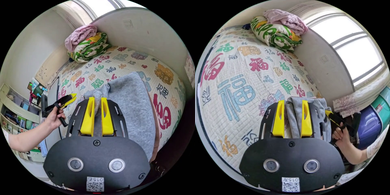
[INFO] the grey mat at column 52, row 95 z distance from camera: 89 centimeters
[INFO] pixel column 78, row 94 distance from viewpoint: 55 centimeters
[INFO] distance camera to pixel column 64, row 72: 118 centimeters
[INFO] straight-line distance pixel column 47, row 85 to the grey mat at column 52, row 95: 96 centimeters
